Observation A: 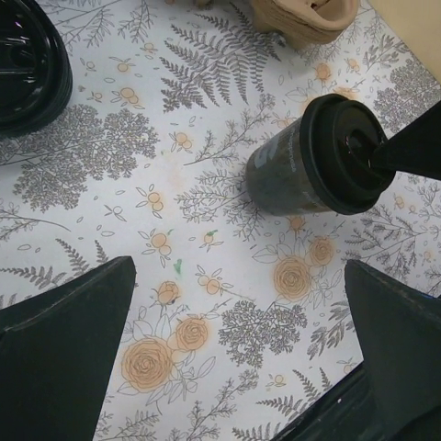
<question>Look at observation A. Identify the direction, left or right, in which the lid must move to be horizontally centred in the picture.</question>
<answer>left</answer>
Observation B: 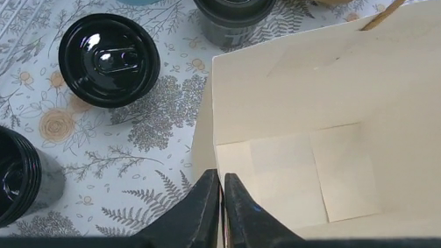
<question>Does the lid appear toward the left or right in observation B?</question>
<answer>left</answer>
